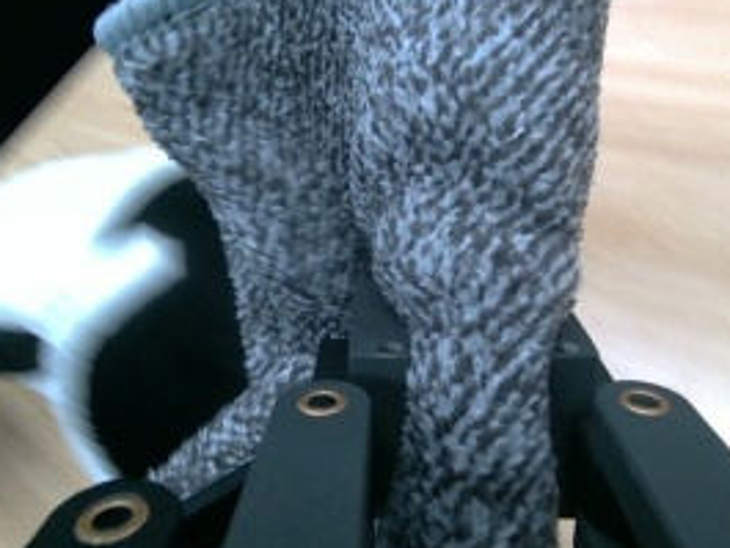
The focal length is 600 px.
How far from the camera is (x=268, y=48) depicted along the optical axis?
0.094 metres

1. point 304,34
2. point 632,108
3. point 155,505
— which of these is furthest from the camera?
point 632,108

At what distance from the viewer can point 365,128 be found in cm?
8.5

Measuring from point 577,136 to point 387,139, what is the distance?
25mm

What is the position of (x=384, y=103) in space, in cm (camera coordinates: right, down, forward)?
(0.3, -2.3, 8.0)

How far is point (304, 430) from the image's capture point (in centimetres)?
6.9

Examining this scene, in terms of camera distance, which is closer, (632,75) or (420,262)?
(420,262)

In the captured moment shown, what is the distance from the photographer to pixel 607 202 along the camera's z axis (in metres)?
0.274

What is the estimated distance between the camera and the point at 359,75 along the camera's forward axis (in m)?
0.086

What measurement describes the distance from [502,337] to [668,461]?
0.023m

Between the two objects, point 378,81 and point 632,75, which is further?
point 632,75

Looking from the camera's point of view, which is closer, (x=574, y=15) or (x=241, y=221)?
(x=574, y=15)

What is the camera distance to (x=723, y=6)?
303mm

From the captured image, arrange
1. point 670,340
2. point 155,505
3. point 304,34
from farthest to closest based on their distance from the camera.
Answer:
point 670,340, point 304,34, point 155,505

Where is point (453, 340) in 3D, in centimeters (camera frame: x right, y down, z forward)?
(1.1, 0.8, 7.6)

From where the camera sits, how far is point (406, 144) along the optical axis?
0.079 m

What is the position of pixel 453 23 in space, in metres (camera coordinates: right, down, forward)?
(0.011, -0.031, 0.073)

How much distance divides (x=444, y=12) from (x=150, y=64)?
0.150 feet

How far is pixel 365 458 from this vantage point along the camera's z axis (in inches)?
2.52

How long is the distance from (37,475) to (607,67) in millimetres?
379

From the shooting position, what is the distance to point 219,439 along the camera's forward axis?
0.330ft

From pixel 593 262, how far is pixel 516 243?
0.670 feet

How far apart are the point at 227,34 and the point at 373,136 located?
0.029 m
